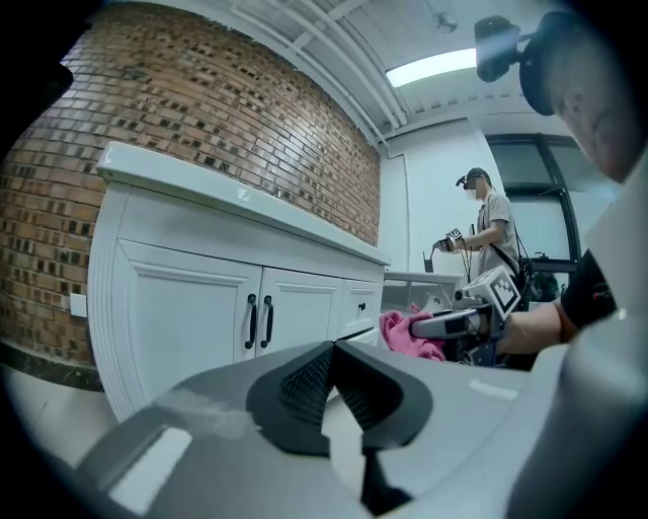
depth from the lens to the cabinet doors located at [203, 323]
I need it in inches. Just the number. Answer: 9
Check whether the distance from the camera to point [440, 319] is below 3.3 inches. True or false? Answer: False.
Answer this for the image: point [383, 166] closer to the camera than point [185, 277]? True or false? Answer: False.
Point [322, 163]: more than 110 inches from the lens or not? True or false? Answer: False.
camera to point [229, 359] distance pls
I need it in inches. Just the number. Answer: 10
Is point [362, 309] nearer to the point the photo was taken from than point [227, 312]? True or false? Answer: False.
